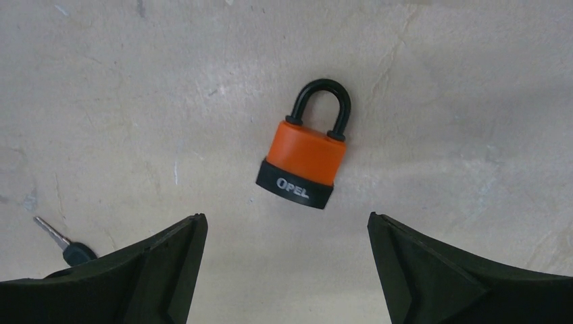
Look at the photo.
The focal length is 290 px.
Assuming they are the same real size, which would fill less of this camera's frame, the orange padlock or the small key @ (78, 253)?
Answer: The small key
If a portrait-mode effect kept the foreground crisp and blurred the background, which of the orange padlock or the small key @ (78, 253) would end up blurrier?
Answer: The small key
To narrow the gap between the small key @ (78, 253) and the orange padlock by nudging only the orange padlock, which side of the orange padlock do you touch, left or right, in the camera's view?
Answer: Right
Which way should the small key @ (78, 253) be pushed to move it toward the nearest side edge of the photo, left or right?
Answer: Left
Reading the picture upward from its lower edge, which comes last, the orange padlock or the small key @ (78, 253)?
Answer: The orange padlock
